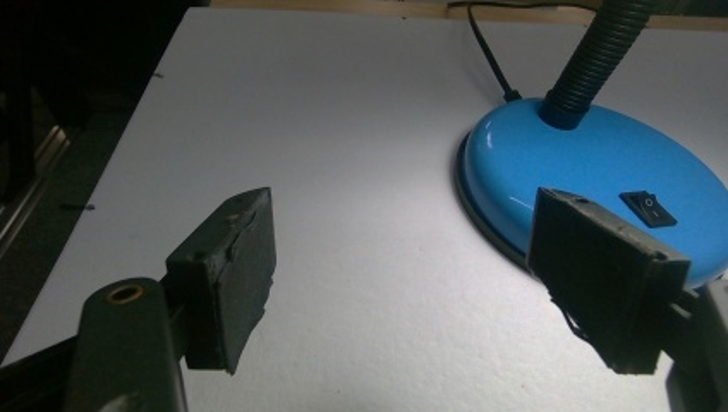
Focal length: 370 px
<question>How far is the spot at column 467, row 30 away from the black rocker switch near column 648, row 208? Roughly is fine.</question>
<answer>approximately 264 mm</answer>
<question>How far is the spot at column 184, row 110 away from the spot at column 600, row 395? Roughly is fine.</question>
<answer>approximately 258 mm</answer>
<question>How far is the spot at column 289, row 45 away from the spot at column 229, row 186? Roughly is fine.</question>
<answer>approximately 169 mm</answer>
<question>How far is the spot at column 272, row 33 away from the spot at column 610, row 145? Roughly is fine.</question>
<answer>approximately 271 mm</answer>
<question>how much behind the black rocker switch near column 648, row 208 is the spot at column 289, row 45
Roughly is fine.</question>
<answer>approximately 137 mm</answer>
